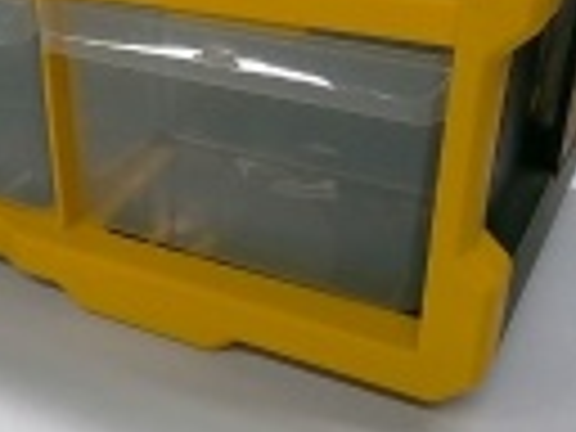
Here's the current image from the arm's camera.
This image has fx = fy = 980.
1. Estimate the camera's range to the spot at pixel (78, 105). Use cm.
29.7
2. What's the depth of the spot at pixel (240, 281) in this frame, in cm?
29.6
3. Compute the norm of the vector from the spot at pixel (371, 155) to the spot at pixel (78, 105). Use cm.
9.1
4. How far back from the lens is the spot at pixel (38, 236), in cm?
31.4
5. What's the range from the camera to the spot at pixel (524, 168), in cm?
31.8
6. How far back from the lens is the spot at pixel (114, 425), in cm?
27.5
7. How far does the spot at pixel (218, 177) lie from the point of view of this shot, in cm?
29.1
